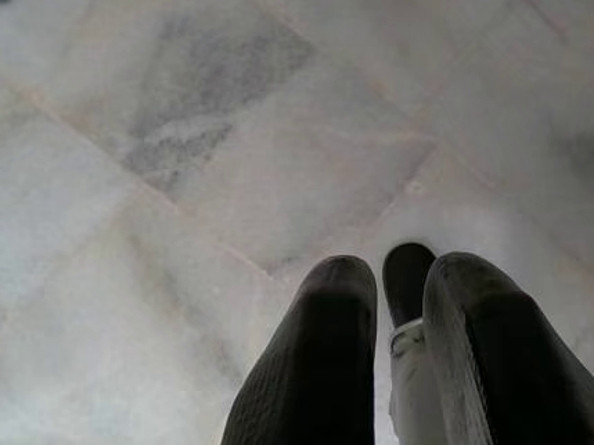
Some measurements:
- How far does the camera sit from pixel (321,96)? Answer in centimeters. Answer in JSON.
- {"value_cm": 67.8}
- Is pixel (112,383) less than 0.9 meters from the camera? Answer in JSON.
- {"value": true}
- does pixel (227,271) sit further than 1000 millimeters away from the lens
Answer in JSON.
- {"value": false}
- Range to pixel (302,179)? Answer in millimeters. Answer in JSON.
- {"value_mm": 679}
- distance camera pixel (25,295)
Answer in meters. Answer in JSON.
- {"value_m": 0.732}
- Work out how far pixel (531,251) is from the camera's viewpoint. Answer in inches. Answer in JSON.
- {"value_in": 25.0}
